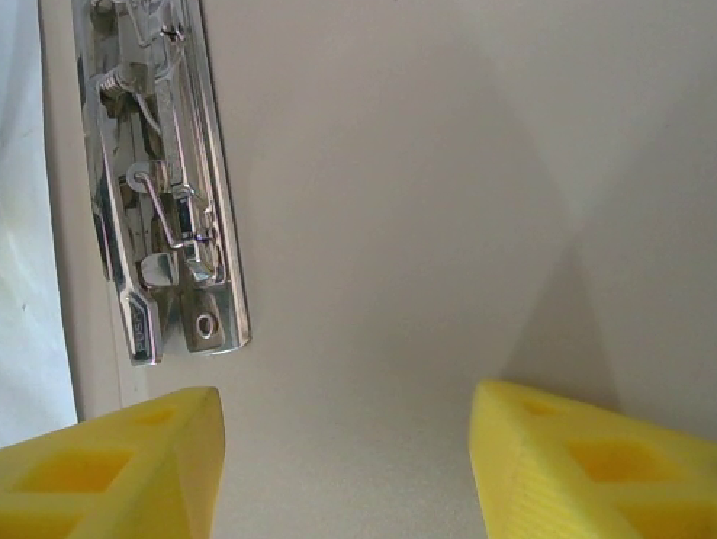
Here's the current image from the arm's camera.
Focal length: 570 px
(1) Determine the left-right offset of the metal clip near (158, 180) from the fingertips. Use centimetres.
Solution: left: 4.4 centimetres
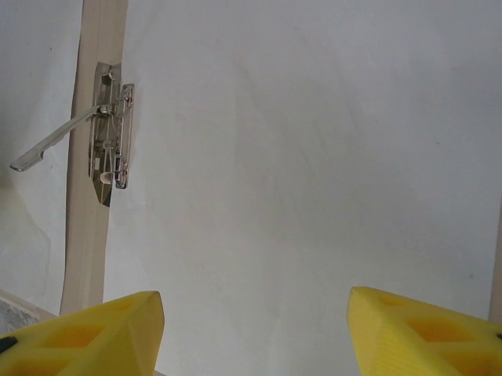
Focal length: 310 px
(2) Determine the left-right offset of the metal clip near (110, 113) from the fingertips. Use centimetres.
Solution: left: 10.2 centimetres
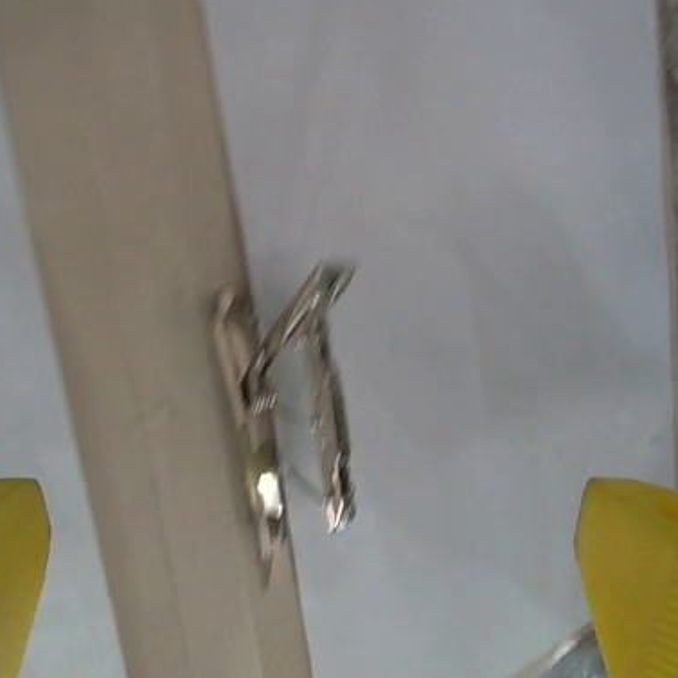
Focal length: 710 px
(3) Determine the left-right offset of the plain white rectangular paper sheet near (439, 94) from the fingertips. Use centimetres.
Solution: right: 4.5 centimetres
